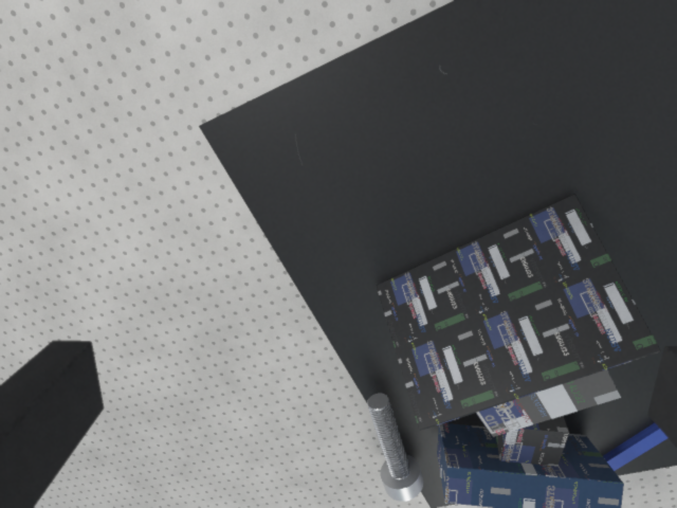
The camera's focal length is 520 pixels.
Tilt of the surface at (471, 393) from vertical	37 degrees
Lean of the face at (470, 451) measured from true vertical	24 degrees
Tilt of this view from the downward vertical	32 degrees
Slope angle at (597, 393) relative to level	0 degrees
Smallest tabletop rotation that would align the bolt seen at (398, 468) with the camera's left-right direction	75 degrees
